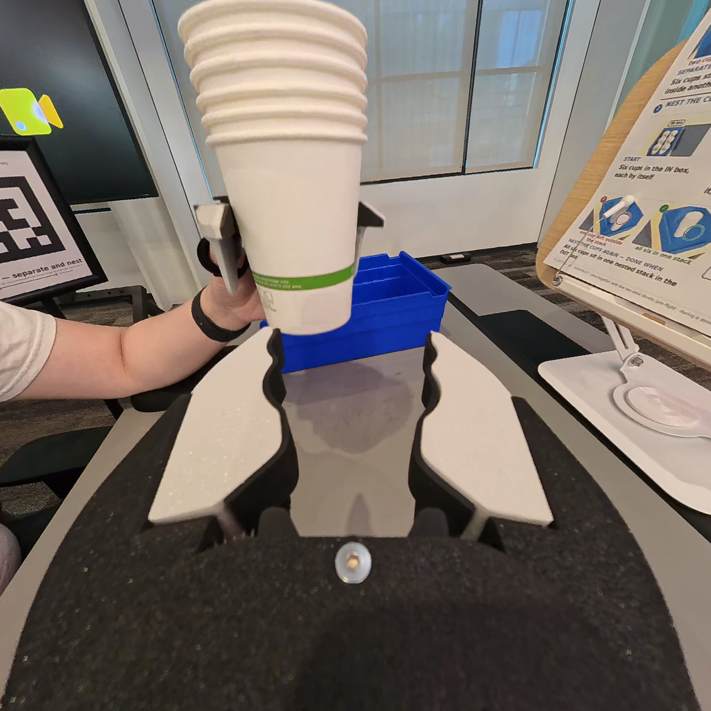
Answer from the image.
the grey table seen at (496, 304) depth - 60.6 centimetres
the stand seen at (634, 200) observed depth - 29.0 centimetres
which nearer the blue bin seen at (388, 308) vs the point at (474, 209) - the blue bin seen at (388, 308)
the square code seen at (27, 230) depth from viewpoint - 64.6 centimetres
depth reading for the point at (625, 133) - 30.7 centimetres
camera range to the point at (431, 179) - 270.0 centimetres
